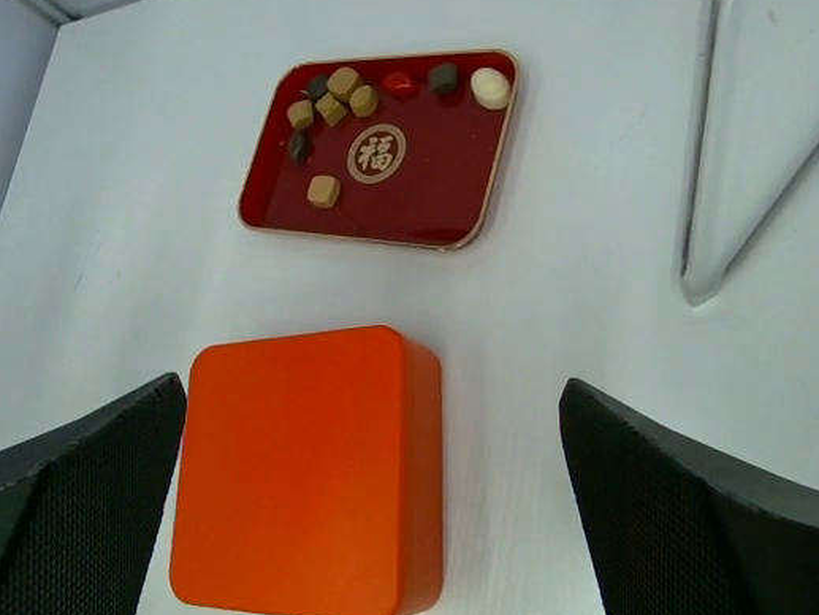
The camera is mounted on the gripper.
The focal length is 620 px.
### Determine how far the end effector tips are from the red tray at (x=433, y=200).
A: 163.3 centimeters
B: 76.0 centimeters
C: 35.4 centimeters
C

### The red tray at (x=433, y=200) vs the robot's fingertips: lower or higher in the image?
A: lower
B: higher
B

